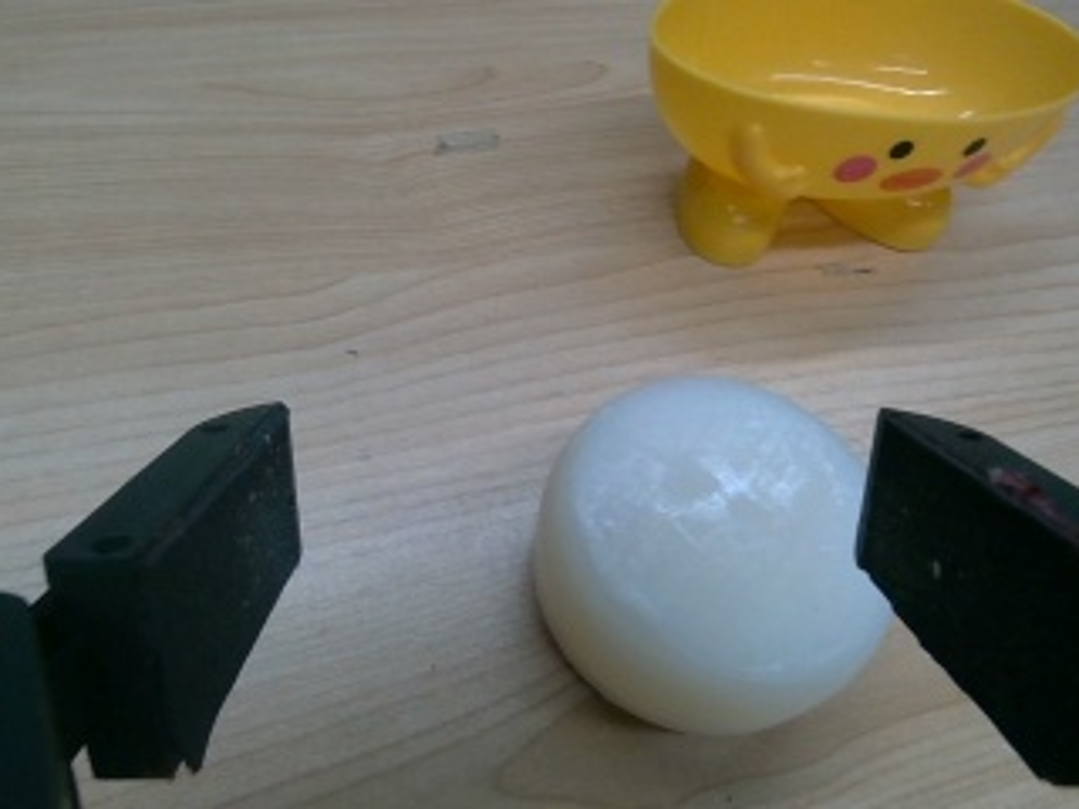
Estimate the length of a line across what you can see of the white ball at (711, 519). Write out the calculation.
Physical size ≈ 6.4 cm
Edge pixels: (711, 379), (711, 733)
Apparent size = 733 − 379 = 354 px
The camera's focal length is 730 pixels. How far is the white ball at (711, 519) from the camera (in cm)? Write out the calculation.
Distance from the camera = focal length × physical size ÷ apparent size = 730 × 6.4 ÷ 354 = 13.2 cm
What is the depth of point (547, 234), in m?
0.218
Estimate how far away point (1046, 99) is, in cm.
20.3
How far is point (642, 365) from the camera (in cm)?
19.4
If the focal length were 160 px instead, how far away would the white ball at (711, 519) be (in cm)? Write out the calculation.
Distance from the camera = focal length × physical size ÷ apparent size = 160 × 6.4 ÷ 354 = 2.9 cm
